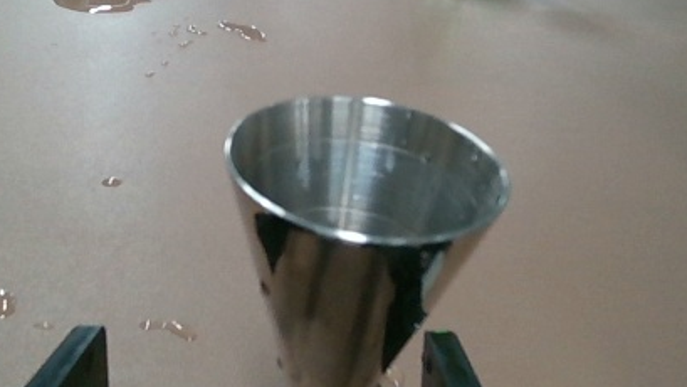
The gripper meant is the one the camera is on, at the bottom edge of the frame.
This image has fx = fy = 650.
Q1. If the end effector should aim straight at the jigger, what in-plane move is needed?
A1. right by 2.3 cm, up by 5.2 cm

